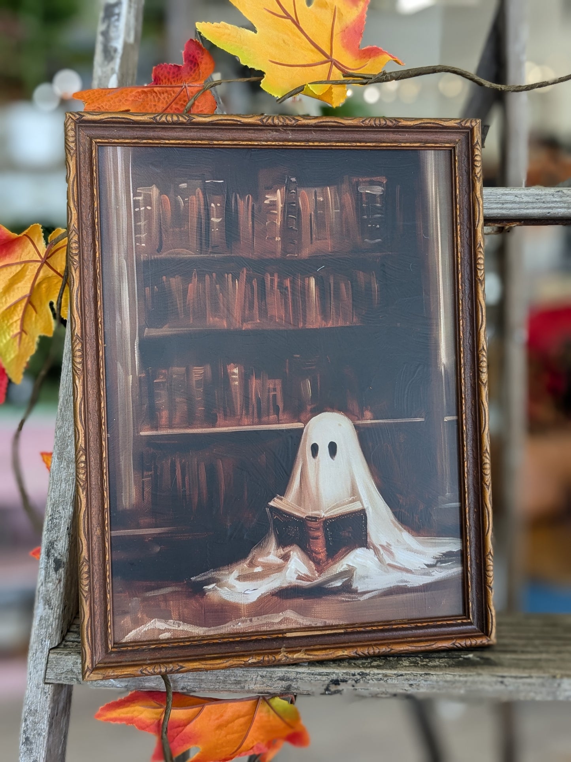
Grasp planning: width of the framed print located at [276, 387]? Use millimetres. ~217 millimetres.
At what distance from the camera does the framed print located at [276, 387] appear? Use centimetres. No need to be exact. ~50 centimetres.
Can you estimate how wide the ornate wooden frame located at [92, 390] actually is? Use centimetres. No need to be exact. ~21 centimetres.
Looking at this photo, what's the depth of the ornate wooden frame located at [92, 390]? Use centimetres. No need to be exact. ~47 centimetres.
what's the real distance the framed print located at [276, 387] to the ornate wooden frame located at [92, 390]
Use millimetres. ~96 millimetres.
